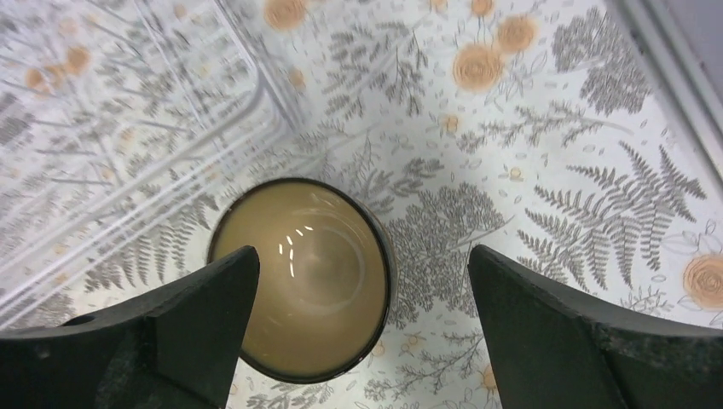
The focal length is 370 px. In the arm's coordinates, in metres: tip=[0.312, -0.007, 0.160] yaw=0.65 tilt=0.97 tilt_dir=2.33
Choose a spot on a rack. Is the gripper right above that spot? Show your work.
Rack: at (144, 106)
Where the gripper would land: (395, 247)
Offset right in the image ≈ -0.240 m
Offset up in the image ≈ 0.135 m
Image right, in the arm's axes = (cos(yaw), sin(yaw)) = (cos(0.65), sin(0.65)) = (0.796, 0.605)
Image up, in the arm's axes = (-sin(yaw), cos(yaw)) = (-0.605, 0.796)
Move = offset right · image right + offset up · image up = -0.240 · (0.796, 0.605) + 0.135 · (-0.605, 0.796) = (-0.273, -0.038) m
New position = tip + move = (0.312, -0.007) + (-0.273, -0.038) = (0.039, -0.045) m
Distance to move = √((-0.273)² + (-0.038)²) = 0.276 m
Lined up (within 0.02 m)? 0.276 ≥ 0.02, so no
